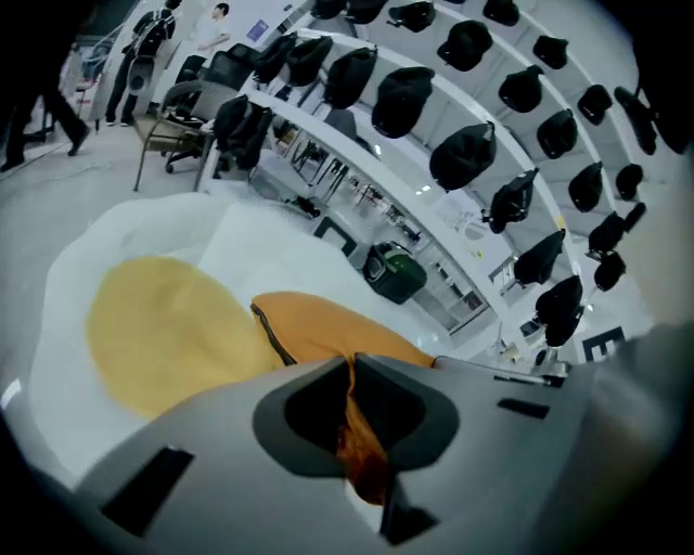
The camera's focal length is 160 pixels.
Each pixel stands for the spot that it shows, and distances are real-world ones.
**Question:** Report the point-to-point distance between point x=487, y=327 and point x=401, y=313.
**Answer:** ~0.765 m

**Question:** From the camera, how far is point x=380, y=177?
**Answer:** ~0.450 m

**Question:** which one is more distant point x=487, y=327 or point x=454, y=282
**Answer:** Point x=454, y=282

**Question:** Tell me whether point x=424, y=131 is closer to the camera than point x=249, y=151.
**Answer:** No

**Question:** Compute the depth of point x=323, y=268 in camera coordinates.
**Answer:** ~0.524 m

**Question:** the depth at point x=401, y=313?
**Answer:** ~0.903 m

**Question:** How far is point x=454, y=282 from point x=424, y=131?
**Answer:** ~3.270 m

